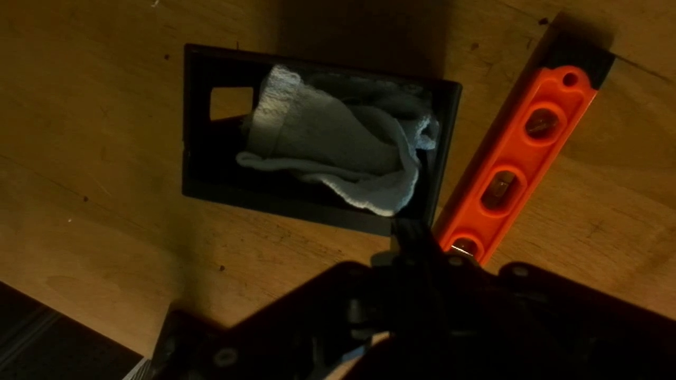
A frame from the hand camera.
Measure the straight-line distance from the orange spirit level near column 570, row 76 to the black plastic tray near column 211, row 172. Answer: 0.24 meters.
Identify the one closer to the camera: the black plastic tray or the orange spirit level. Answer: The black plastic tray.
